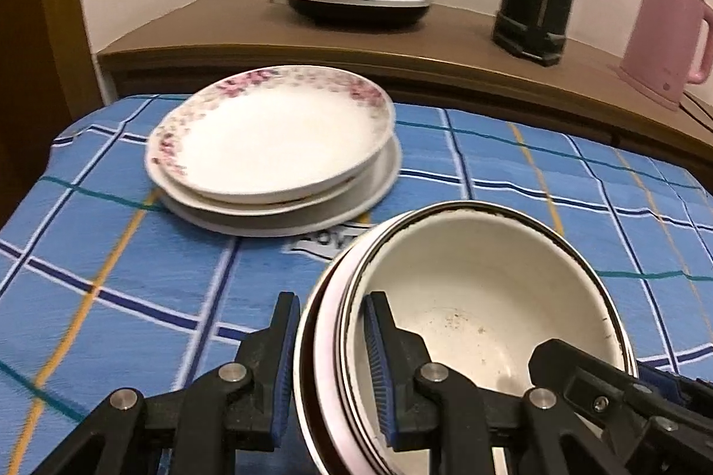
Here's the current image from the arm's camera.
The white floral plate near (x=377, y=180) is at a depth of 0.267 m.
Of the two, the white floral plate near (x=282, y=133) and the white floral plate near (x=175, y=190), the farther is the white floral plate near (x=282, y=133).
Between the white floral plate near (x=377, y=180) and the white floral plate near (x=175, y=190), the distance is 0.143 m.
